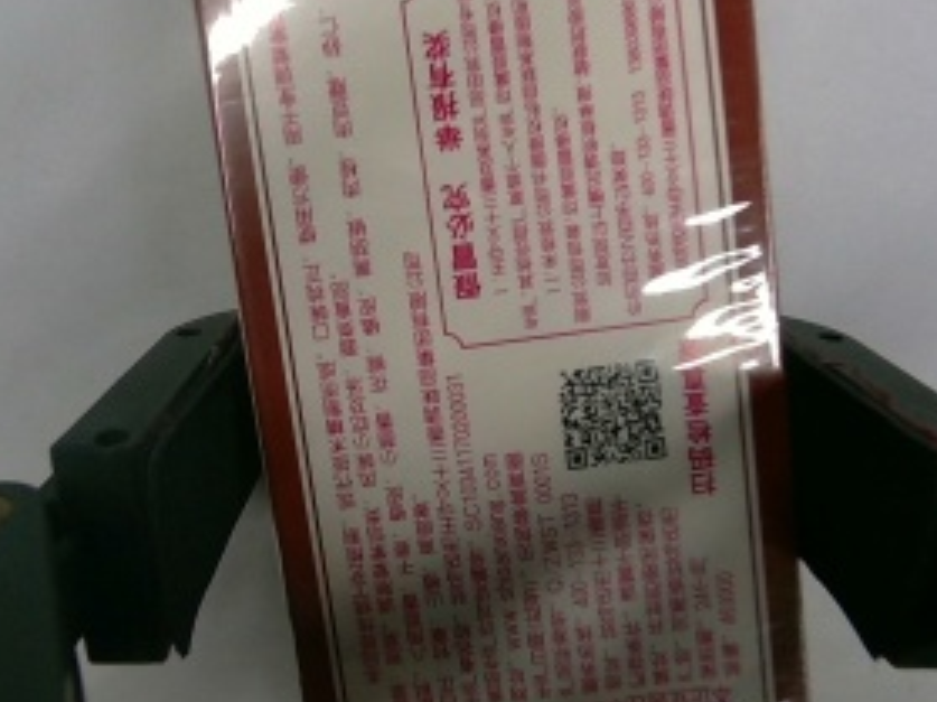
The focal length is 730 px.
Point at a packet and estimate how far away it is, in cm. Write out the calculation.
Location: (481, 72)
Opposite edges: (246, 334), (772, 290)
Size in pixels = √((772 - 246)² + (334 - 290)²) = 528 px
Physical size ≈ 5.2 cm
Depth = focal length · physical size / size in pixels = 730 · 5.2 / 528 = 7.2 cm
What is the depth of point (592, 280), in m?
0.071
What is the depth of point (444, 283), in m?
0.071
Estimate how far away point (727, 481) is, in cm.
7.4
